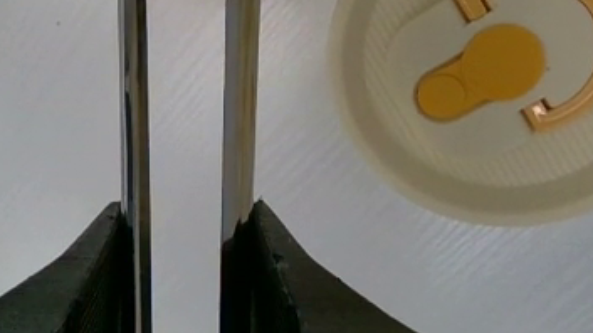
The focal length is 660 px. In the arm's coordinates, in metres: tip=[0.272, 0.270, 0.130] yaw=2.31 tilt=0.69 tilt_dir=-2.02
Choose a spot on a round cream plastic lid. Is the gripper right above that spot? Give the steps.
Round cream plastic lid: pixel (519, 47)
Spot straight below the gripper: (280, 103)
Gap right in the picture ≈ 0.080 m
Gap up in the picture ≈ 0.028 m
Picture right, in the arm's axes = (cos(yaw), sin(yaw)) = (cos(2.31), sin(2.31)) = (-0.674, 0.739)
Picture up, in the arm's axes = (-sin(yaw), cos(yaw)) = (-0.739, -0.674)
Move = gap right × picture right + gap up × picture up = 0.080 × (-0.674, 0.739) + 0.028 × (-0.739, -0.674) = (-0.075, 0.040) m
Target = tip + move = (0.272, 0.270) + (-0.075, 0.040) = (0.197, 0.310) m
Distance to move = √((-0.075)² + 0.040²) = 0.085 m
Lined up (within 0.02 m)? 0.085 ≥ 0.02, so no
